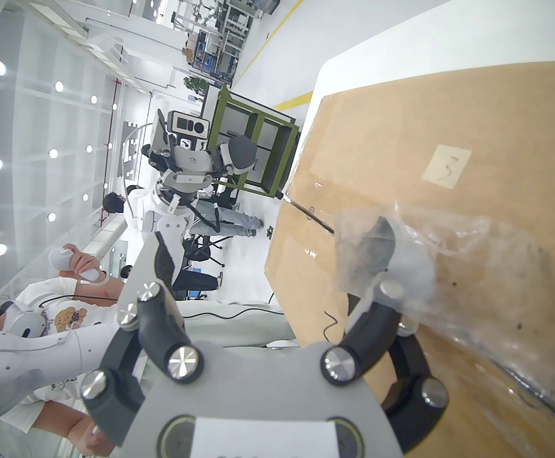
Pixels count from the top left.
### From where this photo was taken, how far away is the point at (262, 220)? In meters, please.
2.399 meters

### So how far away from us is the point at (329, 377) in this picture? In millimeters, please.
53 millimeters

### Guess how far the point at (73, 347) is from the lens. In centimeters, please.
34.8 centimeters

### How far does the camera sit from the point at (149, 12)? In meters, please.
4.379 meters

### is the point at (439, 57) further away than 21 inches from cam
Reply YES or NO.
NO

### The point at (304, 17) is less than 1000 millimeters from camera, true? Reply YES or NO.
NO

